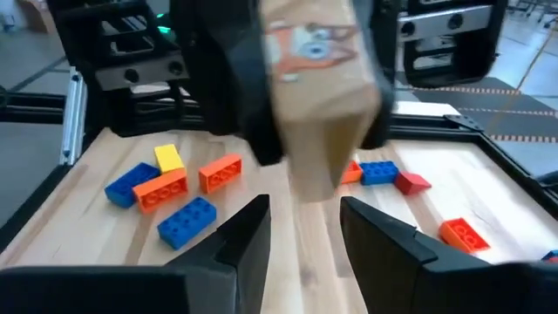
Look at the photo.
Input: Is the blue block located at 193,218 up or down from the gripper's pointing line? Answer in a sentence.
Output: In the tool frame, pointing straight at the blue block located at 193,218 requires the gripper to move down.
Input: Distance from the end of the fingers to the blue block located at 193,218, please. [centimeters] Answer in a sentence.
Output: The fingertips are 26.4 cm from the blue block located at 193,218.
